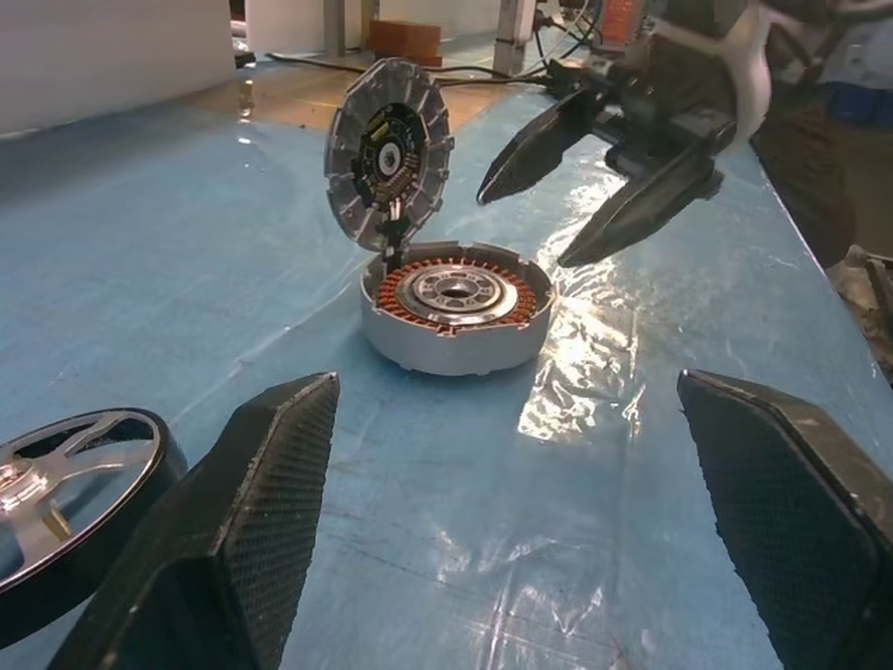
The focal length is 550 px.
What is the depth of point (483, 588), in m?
0.17
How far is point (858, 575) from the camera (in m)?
0.06
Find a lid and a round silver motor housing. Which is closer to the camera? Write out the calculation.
Lid: pixel (388, 143), depth ≈ 26.3 cm
Round silver motor housing: pixel (479, 349), depth ≈ 23.6 cm
Comparison: 23.6 < 26.3
Closer to the camera: round silver motor housing
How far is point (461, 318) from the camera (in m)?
0.24
